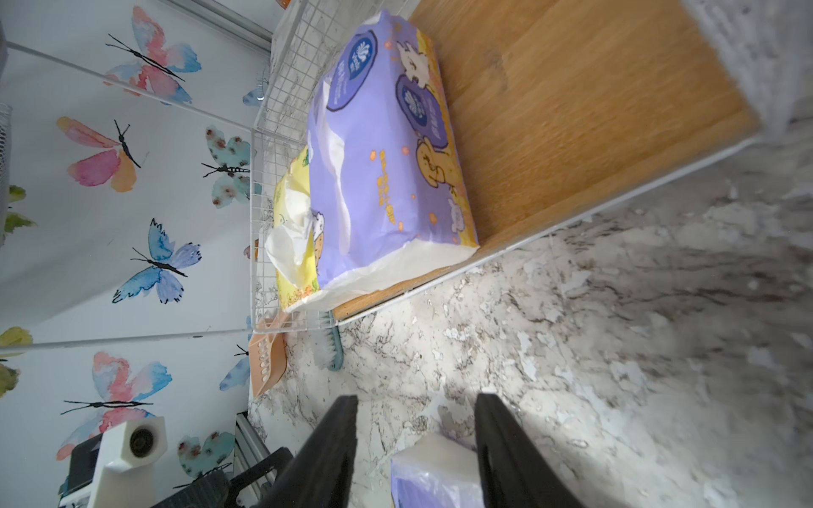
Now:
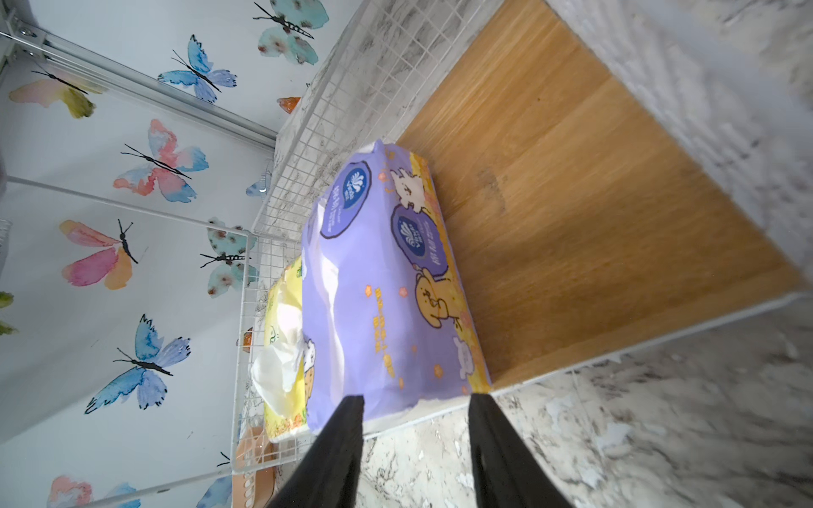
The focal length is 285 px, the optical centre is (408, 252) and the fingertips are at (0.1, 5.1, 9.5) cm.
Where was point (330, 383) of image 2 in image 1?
[338, 243]
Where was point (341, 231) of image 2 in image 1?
[347, 102]
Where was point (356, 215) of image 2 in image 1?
[361, 84]
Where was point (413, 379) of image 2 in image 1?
[411, 220]
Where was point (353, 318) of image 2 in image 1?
[358, 183]
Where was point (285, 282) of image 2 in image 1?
[291, 174]
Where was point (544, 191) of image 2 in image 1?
[546, 64]
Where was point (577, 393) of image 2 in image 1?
[551, 252]
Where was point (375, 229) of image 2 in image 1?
[380, 95]
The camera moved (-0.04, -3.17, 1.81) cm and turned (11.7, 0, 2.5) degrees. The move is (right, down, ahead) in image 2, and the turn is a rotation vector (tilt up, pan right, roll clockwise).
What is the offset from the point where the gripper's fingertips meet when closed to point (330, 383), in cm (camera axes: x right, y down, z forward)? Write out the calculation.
Same point in image 1: (338, 243)
Lens distortion: small, but non-square pixels can throw off triangulation
Estimated depth ≈ 14.1 cm
Right of the camera ≈ -3.9 cm
Down from the camera ≈ 6.1 cm
Offset = (right, down, depth) - fingertips = (-3.9, 6.1, 14.1) - (0.1, 5.1, 9.5) = (-4.0, 1.0, 4.6) cm
Would the fingertips close on that exact spot? no
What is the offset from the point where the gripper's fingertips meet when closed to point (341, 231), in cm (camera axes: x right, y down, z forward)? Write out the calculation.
Same point in image 1: (347, 102)
Lens distortion: small, but non-square pixels can throw off triangulation
Estimated depth ≈ 15.1 cm
Right of the camera = (x - centre x) × depth / focal length = (341 - 408) × 15.1 / 285 = -3.5 cm
Down from the camera = (y - centre y) × depth / focal length = (231 - 252) × 15.1 / 285 = -1.1 cm
Offset = (right, down, depth) - fingertips = (-3.5, -1.1, 15.1) - (0.1, 5.1, 9.5) = (-3.6, -6.2, 5.6) cm
Would the fingertips close on that exact spot? no
